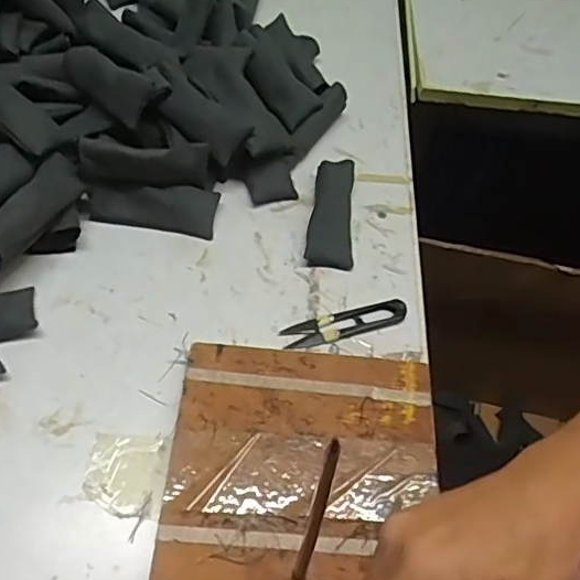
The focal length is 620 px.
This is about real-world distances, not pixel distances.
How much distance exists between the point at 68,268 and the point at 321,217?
0.692 feet

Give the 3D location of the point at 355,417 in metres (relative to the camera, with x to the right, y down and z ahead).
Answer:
(0.046, 0.090, 0.433)

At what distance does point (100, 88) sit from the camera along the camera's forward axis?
51.3cm

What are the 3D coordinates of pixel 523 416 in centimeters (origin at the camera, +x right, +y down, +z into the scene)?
(47.2, 25.5, 123.8)

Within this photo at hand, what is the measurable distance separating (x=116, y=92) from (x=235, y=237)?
151 millimetres

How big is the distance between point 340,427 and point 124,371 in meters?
0.161

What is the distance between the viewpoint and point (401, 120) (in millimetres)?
623

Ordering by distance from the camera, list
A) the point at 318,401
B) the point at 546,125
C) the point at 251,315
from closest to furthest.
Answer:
1. the point at 318,401
2. the point at 251,315
3. the point at 546,125

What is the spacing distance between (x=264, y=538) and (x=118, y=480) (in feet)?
0.340

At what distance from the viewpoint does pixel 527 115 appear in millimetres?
664

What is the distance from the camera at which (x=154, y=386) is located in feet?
1.465

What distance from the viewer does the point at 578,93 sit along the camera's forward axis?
846mm

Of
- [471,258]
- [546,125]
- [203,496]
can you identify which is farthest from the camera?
[471,258]

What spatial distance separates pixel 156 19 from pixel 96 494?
47.8cm

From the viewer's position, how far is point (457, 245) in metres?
0.876

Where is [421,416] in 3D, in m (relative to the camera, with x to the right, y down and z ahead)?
(0.094, 0.090, 0.439)

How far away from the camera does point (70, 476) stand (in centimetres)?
40.8

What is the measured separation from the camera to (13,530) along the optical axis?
38.8 centimetres

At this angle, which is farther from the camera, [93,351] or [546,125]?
[546,125]

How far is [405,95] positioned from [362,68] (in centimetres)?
6.0

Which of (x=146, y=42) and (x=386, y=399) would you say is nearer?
(x=386, y=399)

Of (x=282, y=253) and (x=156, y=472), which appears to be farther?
(x=282, y=253)

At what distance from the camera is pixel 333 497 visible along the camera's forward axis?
40.4cm
